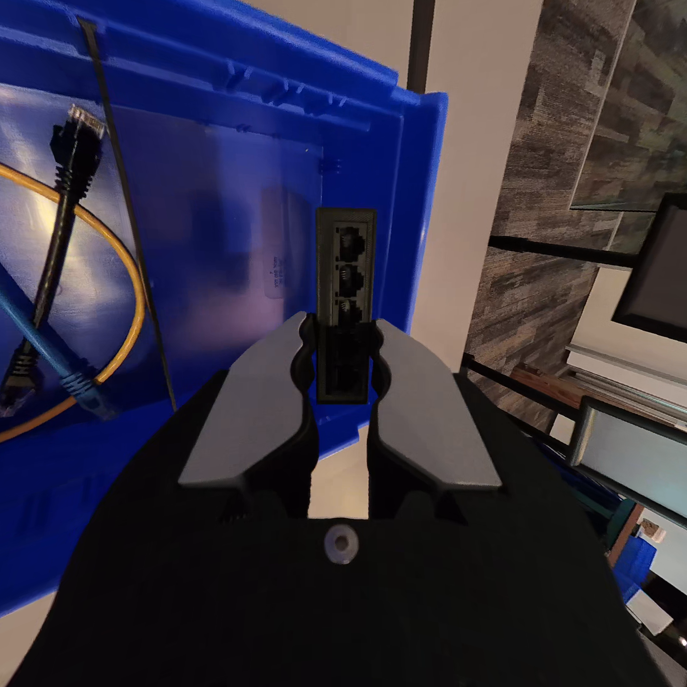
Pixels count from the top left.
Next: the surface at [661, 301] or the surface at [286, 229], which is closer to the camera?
The surface at [286, 229].
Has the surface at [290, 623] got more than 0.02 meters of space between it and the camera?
Yep.
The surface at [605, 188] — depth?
Roughly 2.34 meters.
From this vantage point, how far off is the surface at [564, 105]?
Roughly 1.59 meters.
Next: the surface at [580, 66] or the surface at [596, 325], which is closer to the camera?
The surface at [580, 66].
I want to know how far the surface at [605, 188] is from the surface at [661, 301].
Roughly 2.66 meters.
